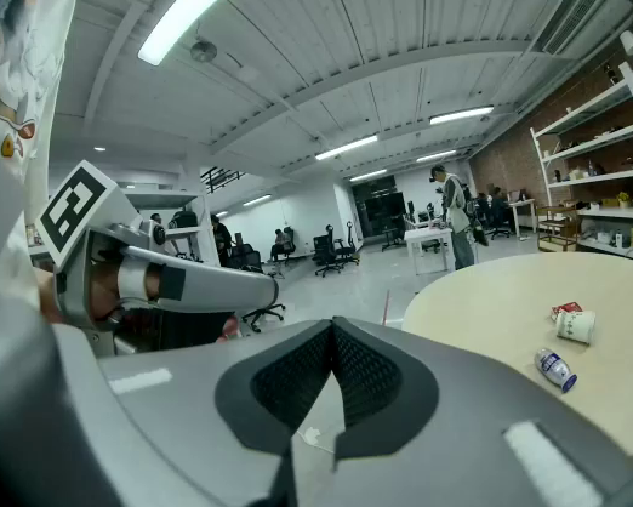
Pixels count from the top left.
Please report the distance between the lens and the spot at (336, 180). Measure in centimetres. It's roughly 515.4 centimetres from the lens.
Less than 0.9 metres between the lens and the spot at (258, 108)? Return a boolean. False
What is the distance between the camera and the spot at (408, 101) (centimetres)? Somewhere near 228.5 centimetres.
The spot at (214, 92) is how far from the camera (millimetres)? Roughly 1592 millimetres from the viewpoint.
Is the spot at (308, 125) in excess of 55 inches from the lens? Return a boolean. True
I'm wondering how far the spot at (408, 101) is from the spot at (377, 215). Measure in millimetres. I'd say 3594 millimetres.
